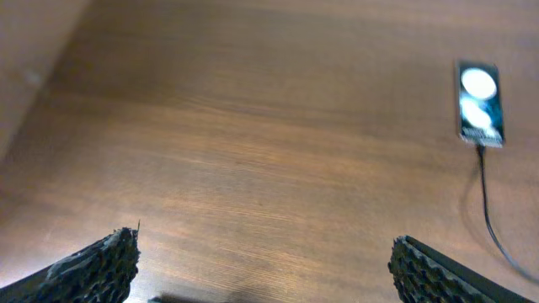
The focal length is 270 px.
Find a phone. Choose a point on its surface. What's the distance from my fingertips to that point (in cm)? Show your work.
Where the fingertips would meet: pixel (267, 249), depth ~ 9.5 cm
Phone: pixel (477, 77), depth ~ 50.8 cm
Forward = object depth - fingertip depth = 50.8 - 9.5 = 41.3 cm
Right of the fingertips ~ 39.0 cm
Down from the fingertips ~ -17.5 cm
Straight-line distance = sqrt(forward**2 + right**2 + down**2) = sqrt(41.3**2 + 39.0**2 + (-17.5)**2) = 59.4 cm
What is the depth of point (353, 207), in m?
0.44
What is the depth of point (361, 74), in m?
0.53
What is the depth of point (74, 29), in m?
0.61
